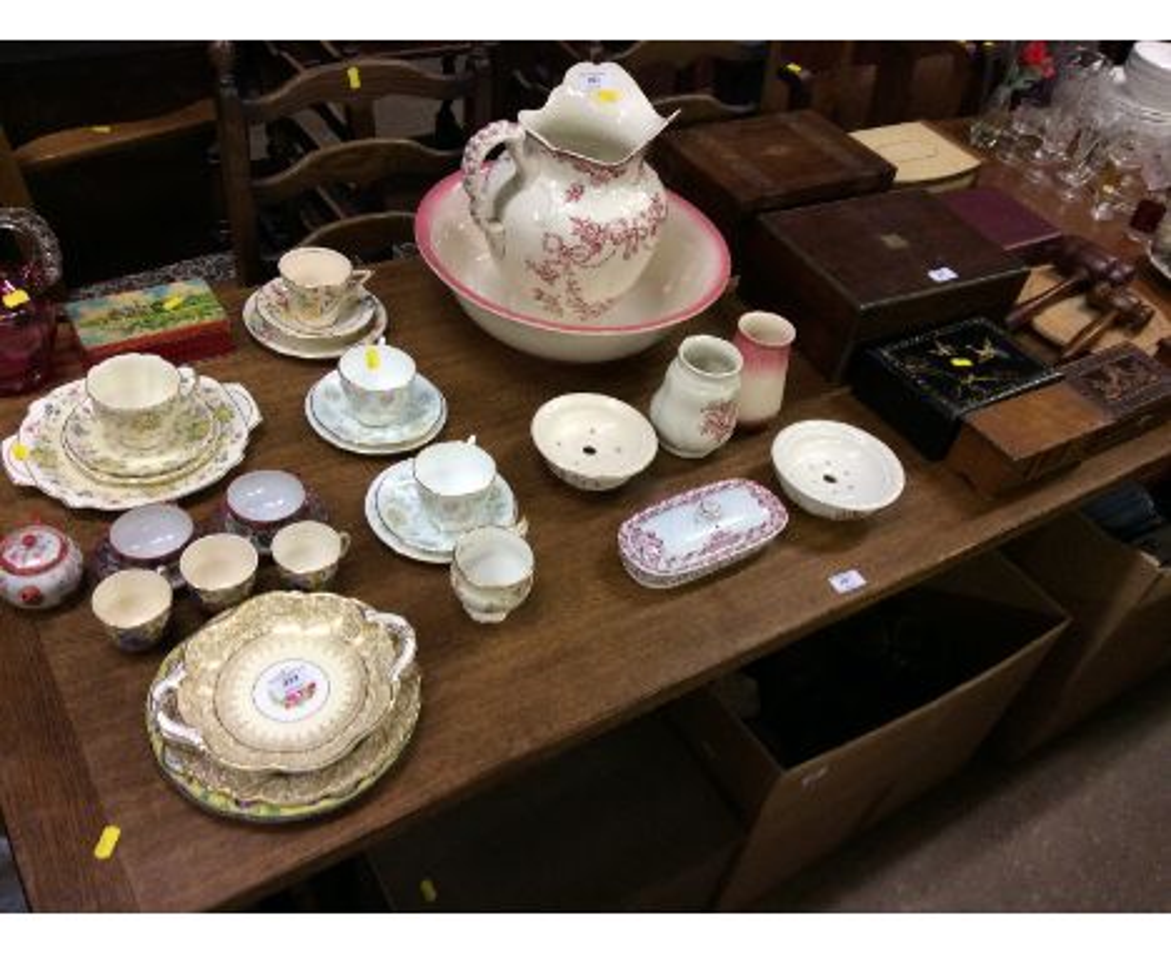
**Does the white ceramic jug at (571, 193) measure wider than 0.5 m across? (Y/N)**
N

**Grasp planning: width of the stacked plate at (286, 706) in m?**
roughly 0.27 m

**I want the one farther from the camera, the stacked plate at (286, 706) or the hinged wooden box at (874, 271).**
the hinged wooden box

